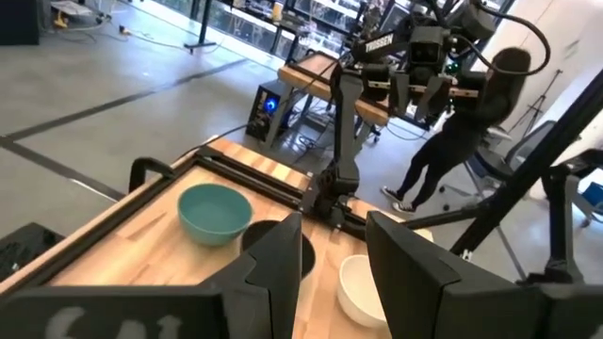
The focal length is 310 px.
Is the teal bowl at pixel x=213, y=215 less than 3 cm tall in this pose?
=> Nope.
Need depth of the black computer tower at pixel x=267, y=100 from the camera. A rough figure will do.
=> 276 cm.
